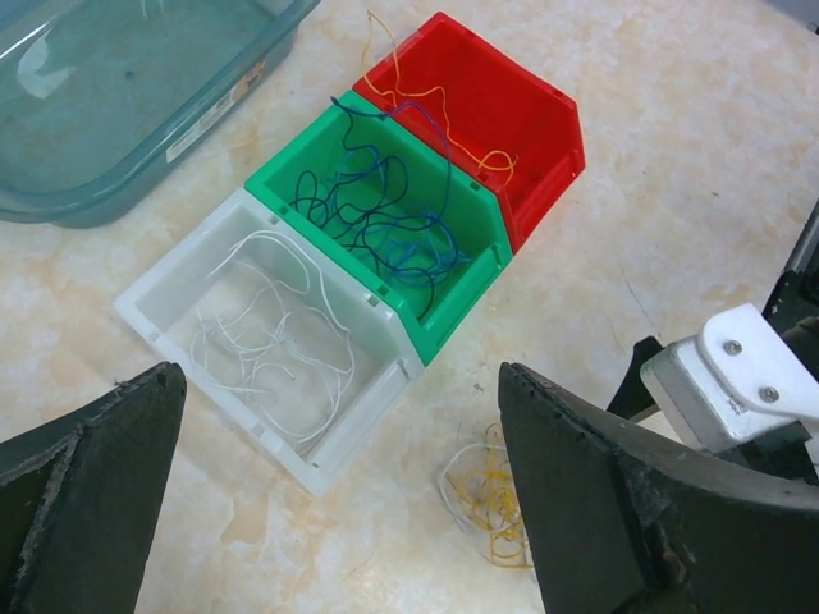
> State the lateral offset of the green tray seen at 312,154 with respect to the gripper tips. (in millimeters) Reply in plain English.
Estimate: 20 millimetres left.
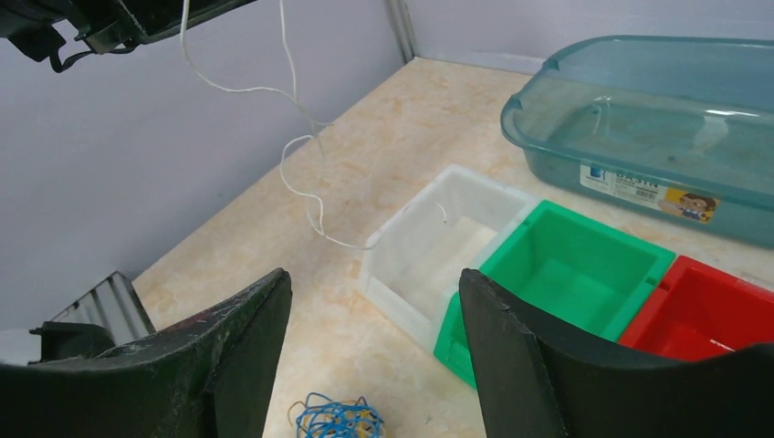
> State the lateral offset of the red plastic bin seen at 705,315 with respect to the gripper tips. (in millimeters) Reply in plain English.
Estimate: 262 millimetres right.
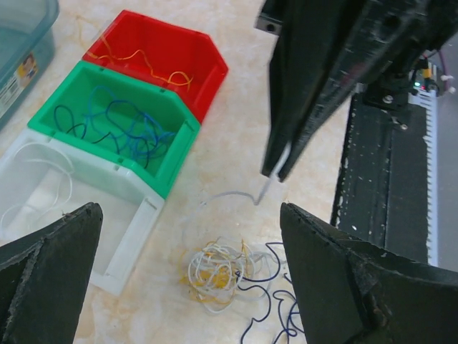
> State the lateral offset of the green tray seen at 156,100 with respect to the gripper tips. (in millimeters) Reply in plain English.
Estimate: 44 millimetres left.
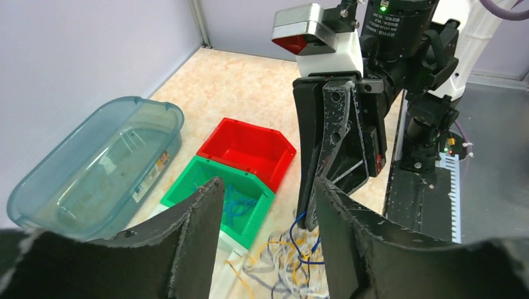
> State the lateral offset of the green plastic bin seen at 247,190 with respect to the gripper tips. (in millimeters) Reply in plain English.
Estimate: 44 millimetres left.
